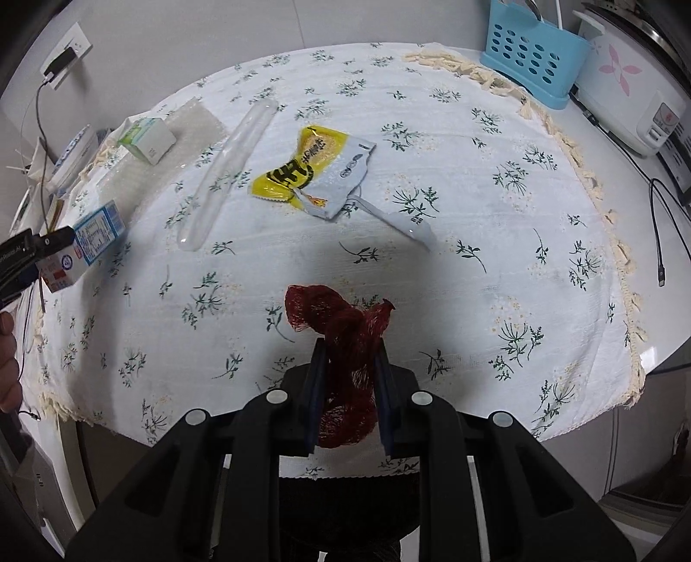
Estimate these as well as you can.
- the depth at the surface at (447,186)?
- About 20.0 centimeters
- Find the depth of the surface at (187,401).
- About 15.9 centimeters
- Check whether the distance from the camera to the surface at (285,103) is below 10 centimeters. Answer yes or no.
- No
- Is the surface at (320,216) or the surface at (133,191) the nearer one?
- The surface at (320,216)
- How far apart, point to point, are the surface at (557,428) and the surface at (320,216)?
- About 23.7 centimeters
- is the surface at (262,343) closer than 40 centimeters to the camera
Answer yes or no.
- Yes
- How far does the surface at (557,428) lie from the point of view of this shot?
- About 12.8 centimeters
